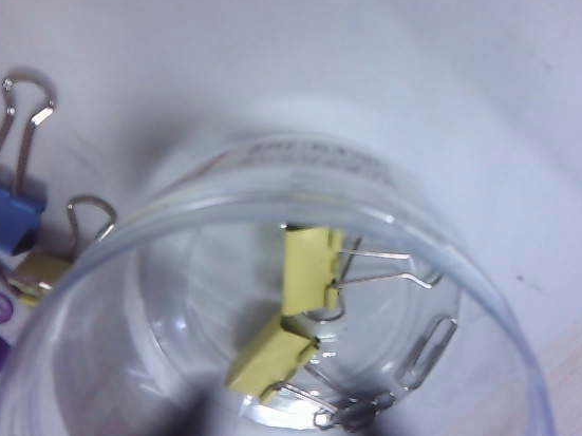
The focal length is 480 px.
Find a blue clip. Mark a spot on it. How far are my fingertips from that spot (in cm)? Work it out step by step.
Where the fingertips would meet: at (284, 382), depth ~ 9.5 cm
Blue clip: at (11, 212), depth ~ 13.3 cm
Forward = object depth - fingertip depth = 13.3 - 9.5 = 3.8 cm
Right of the fingertips ~ -7.9 cm
Down from the fingertips ~ -3.2 cm
Straight-line distance = sqrt(forward**2 + right**2 + down**2) = sqrt(3.8**2 + (-7.9)**2 + (-3.2)**2) = 9.3 cm
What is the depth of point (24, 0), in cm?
12.5
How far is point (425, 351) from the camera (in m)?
0.151
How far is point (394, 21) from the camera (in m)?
0.125
